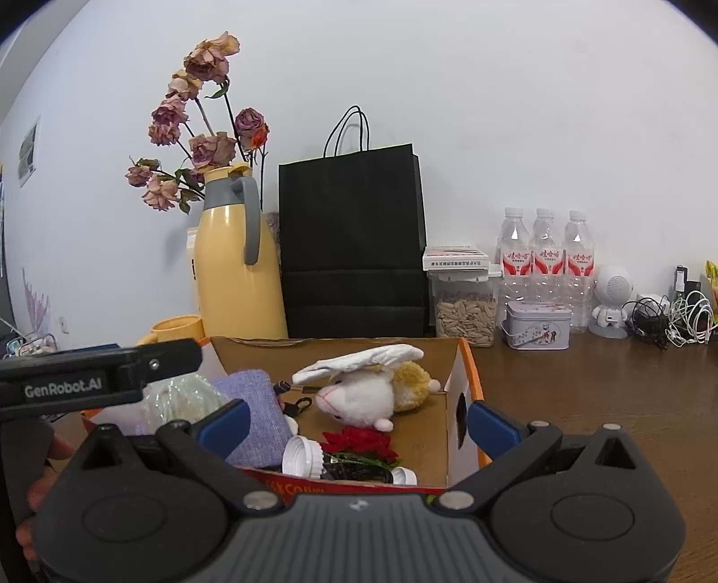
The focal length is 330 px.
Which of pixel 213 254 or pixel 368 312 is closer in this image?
pixel 213 254

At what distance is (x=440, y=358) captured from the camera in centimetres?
36.3

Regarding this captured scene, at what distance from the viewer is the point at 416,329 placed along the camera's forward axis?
0.545m

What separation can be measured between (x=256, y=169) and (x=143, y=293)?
0.558m

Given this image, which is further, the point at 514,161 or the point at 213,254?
the point at 514,161

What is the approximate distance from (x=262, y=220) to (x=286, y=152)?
0.855ft

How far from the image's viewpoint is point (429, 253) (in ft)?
1.622

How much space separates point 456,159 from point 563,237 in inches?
9.75

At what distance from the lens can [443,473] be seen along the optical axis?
0.247m

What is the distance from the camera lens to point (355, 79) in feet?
1.805

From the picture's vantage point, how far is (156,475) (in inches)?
2.19

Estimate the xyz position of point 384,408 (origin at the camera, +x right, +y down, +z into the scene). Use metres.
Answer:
(0.019, 0.066, 0.253)

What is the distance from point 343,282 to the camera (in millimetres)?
565

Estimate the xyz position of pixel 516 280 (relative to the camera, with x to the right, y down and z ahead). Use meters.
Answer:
(0.274, -0.075, 0.537)

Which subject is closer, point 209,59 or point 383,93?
point 209,59

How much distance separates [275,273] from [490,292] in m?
0.333

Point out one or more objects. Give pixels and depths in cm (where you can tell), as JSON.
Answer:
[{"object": "white bottle cap", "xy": [303, 455], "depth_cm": 22.6}, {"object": "white plush toy", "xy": [359, 395], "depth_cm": 25.1}, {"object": "red fabric flower", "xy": [359, 442], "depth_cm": 23.7}, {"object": "bench", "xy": [606, 395], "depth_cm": 31.7}, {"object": "cardboard box", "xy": [458, 386]}, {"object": "lavender knitted pouch", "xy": [256, 404]}]

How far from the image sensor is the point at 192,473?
0.063 metres
